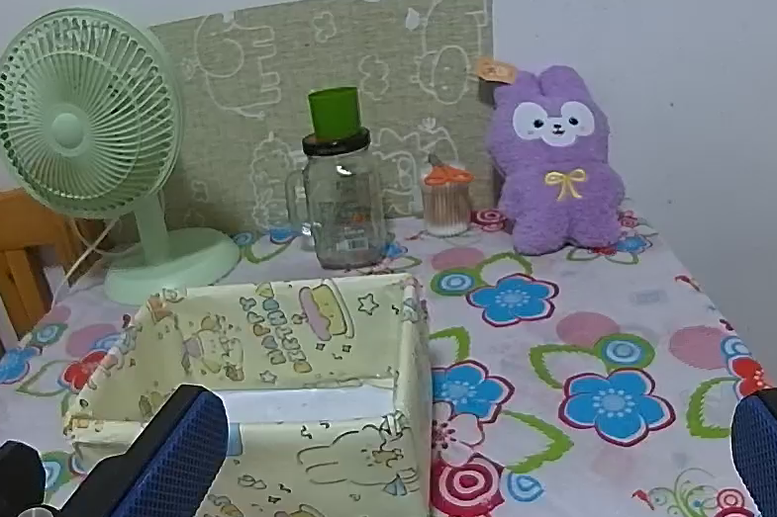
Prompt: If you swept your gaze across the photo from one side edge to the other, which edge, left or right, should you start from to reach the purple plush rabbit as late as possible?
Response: Left

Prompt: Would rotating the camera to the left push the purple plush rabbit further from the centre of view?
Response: Yes

